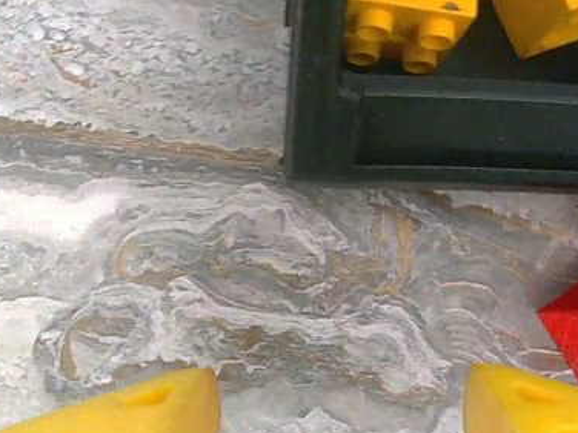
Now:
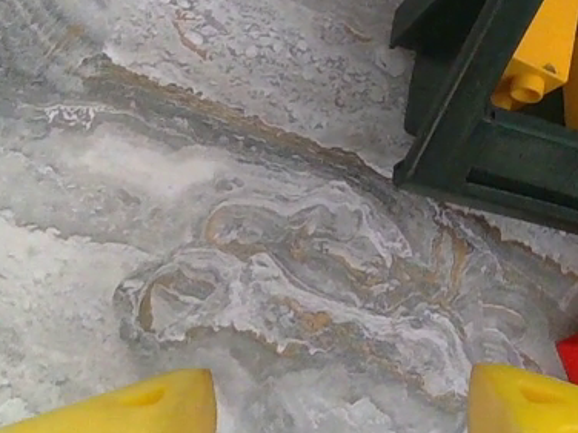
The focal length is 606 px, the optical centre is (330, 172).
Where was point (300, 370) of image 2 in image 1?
[240, 392]
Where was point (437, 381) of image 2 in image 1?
[398, 377]
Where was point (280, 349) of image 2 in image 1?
[214, 373]
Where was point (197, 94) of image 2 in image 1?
[86, 127]
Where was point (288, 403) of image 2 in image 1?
[231, 427]
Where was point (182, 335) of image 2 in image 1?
[108, 377]
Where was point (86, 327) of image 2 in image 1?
[11, 387]
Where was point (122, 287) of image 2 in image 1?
[40, 340]
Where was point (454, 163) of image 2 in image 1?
[332, 149]
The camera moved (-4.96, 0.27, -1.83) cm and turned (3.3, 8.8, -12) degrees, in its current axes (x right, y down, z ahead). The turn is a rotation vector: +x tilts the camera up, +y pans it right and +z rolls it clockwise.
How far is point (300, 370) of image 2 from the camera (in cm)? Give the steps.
In image 1: (240, 392)
Lens distortion: small
Without the rotation = (240, 392) rotated by (-3.3, -8.8, 12) degrees = (88, 407)
Parallax in x = 88 − 300 = -212 px
Pixels from centre = 88 − 330 = -242 px
Depth = (focal length × move right − pixels from centre × move ahead) / parallax = (606 × (-4.96) − (-242) × (-1.83)) / (-212) = (-3005.76 − 442.86) / (-212) = -3448.62 / (-212) = 16.3 cm
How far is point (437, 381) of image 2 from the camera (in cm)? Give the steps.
In image 1: (398, 377)
Lens distortion: small
Without the rotation = (398, 377) rotated by (-3.3, -8.8, 12) degrees = (257, 417)
Parallax in x = 257 − 437 = -180 px
Pixels from centre = 257 − 330 = -73 px
Depth = (focal length × move right − pixels from centre × move ahead) / parallax = (606 × (-4.96) − (-73) × (-1.83)) / (-180) = (-3005.76 − 133.59) / (-180) = -3139.35 / (-180) = 17.4 cm
